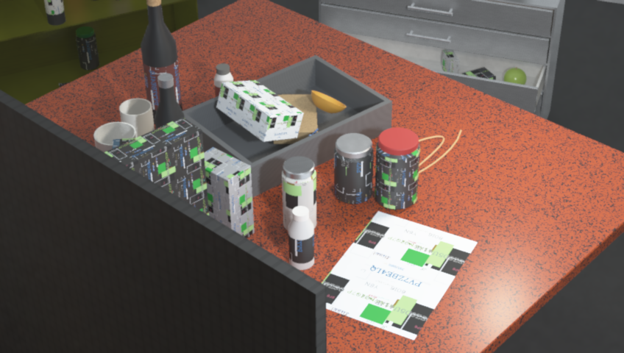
Prompt: Nearer to camera: the spot at (471,312), or the spot at (282,144)?
Response: The spot at (471,312).

Prompt: Could you estimate how far the bottle located at (159,55) is from the camera?
Response: 2.36m.

Prompt: What's the spatial distance between the bottle located at (159,55) and the jar located at (299,187)?
Response: 0.49m.

Prompt: How far into the scene is the jar located at (299,187), counting from the camera?
Response: 2.08m.

Prompt: Out of the spot at (463,157) and the spot at (370,296), which one is the farther away?
Response: The spot at (463,157).

Prompt: How far is the spot at (463,157) away from the spot at (471,312)?
Response: 0.48m.

